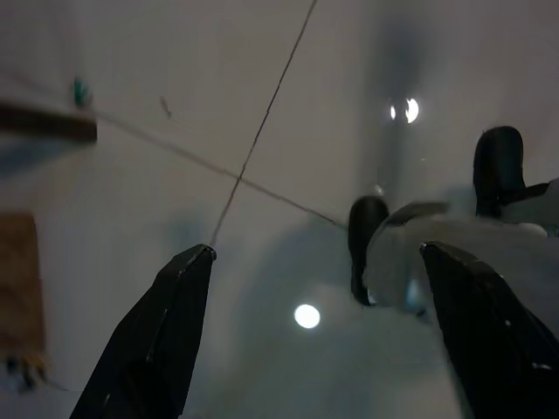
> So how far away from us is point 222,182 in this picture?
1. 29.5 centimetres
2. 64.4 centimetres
2
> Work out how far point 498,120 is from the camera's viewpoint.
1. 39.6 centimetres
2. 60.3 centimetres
2
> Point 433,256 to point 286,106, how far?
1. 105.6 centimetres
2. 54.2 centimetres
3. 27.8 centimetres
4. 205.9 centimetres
2
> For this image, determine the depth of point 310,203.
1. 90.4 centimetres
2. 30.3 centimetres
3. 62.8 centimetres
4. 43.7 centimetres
3
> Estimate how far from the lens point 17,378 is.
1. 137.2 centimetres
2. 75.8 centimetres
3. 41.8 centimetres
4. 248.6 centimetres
2
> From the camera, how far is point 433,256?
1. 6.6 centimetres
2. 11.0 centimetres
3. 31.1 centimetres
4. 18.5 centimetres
2
